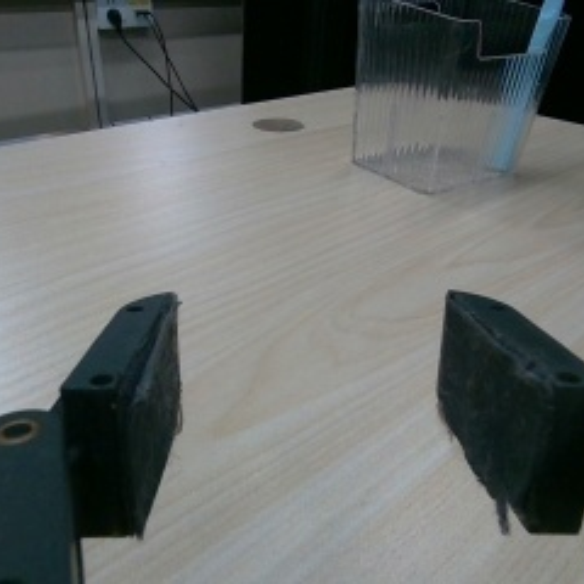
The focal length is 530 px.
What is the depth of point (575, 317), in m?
0.235
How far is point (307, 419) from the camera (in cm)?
17.7
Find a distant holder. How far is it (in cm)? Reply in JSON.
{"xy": [448, 98], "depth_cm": 31.1}
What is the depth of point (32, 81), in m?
1.437
